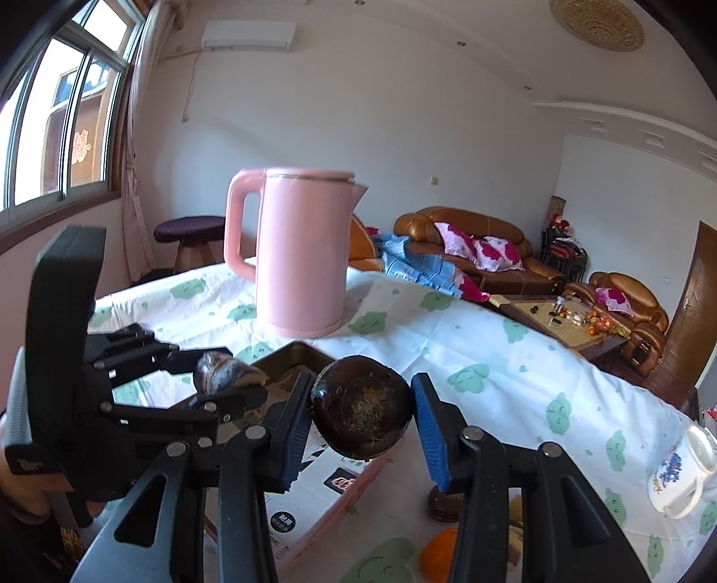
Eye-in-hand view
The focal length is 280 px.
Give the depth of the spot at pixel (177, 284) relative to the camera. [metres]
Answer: 0.40 meters.
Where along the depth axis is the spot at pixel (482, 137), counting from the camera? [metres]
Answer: 2.60 meters.
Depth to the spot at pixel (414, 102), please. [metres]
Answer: 2.18 meters.
